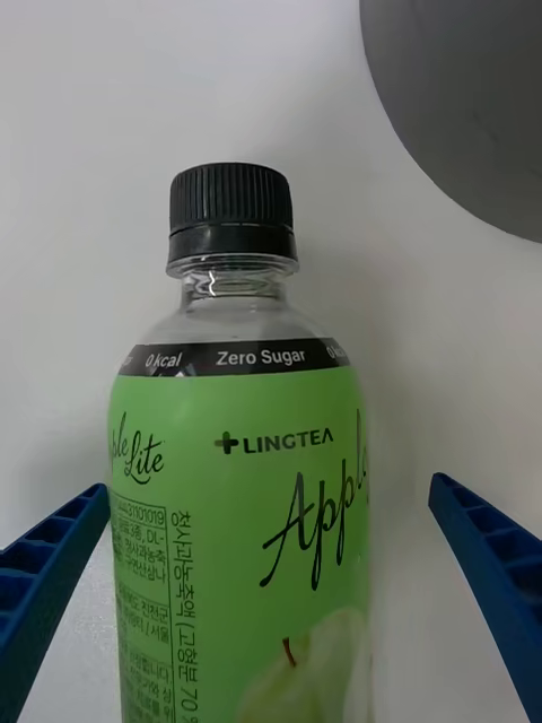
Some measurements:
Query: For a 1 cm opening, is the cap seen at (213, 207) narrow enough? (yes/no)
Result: No.
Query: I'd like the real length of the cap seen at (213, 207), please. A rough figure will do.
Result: 3 cm.
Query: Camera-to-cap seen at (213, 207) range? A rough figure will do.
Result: 10 cm.
